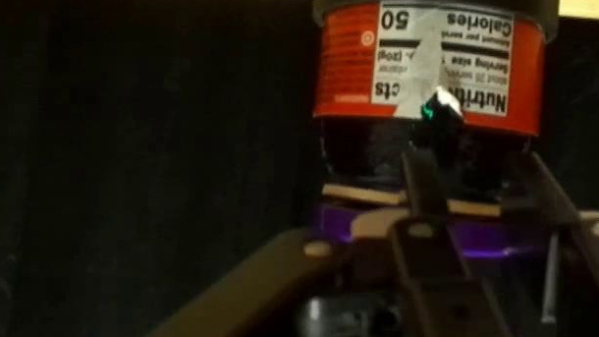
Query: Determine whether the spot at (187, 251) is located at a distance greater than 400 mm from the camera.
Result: Yes
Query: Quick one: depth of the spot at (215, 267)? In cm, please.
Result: 76.4 cm
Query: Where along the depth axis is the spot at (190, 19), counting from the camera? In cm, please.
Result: 75.4 cm
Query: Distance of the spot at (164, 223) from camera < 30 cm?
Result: No
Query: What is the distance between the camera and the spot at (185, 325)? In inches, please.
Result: 4.1 in
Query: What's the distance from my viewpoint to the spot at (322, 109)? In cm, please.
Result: 21.8 cm
